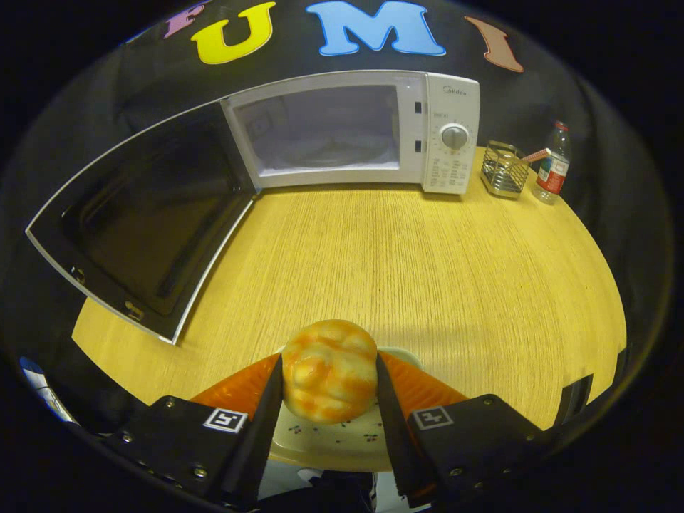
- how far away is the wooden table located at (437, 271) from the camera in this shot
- 290 mm
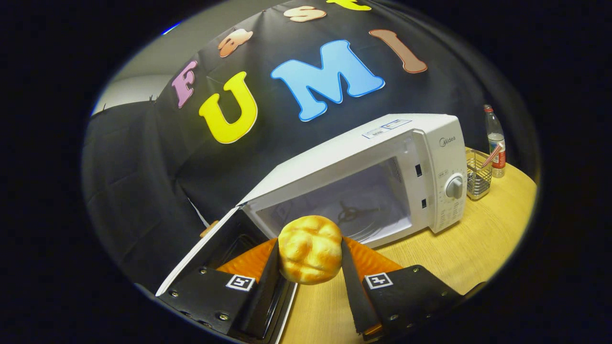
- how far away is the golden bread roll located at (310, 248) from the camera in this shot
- 115 mm
